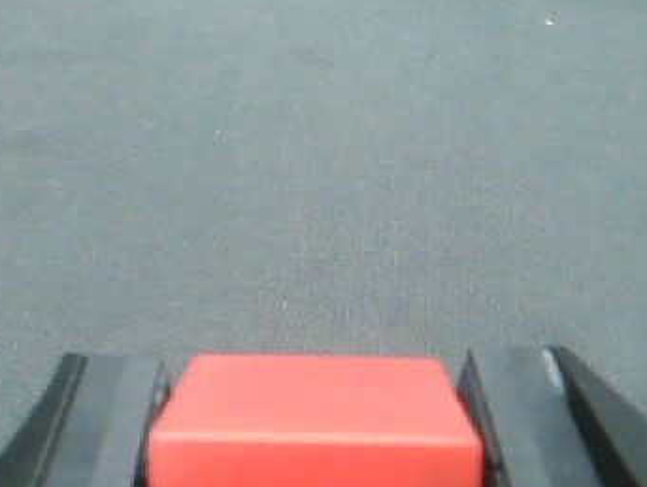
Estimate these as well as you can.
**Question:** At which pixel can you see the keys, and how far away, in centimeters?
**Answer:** Not visible.

